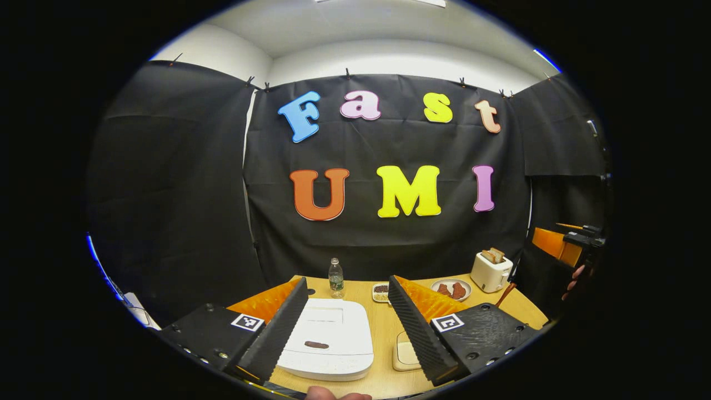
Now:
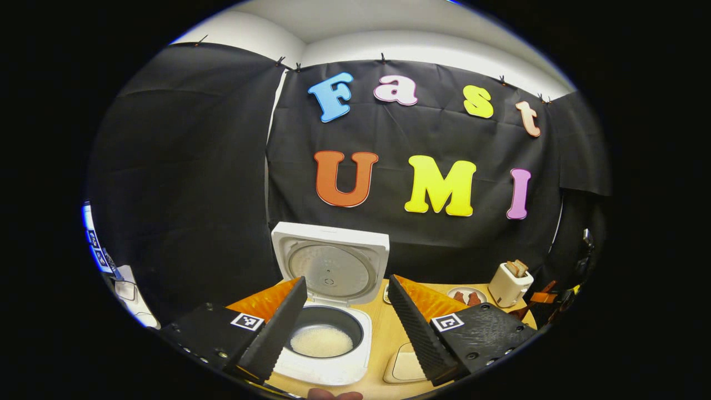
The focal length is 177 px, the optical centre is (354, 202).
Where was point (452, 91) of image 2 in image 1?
[413, 101]
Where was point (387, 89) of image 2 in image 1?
[352, 105]
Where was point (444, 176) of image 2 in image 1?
[410, 182]
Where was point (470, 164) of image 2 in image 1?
[433, 167]
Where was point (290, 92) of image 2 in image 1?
[261, 113]
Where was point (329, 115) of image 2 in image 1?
[300, 136]
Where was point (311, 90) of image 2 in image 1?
[281, 111]
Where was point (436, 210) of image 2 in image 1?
[407, 213]
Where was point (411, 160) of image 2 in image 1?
[378, 171]
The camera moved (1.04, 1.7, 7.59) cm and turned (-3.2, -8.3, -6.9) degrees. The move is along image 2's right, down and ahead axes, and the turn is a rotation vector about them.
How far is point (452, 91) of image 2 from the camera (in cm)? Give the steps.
Same point in image 1: (413, 101)
Lens distortion: too large to triangulate
Depth by eye ≈ 65.6 cm
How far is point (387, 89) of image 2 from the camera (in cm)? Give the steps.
Same point in image 1: (352, 105)
Lens distortion: too large to triangulate
Depth by eye ≈ 73.9 cm
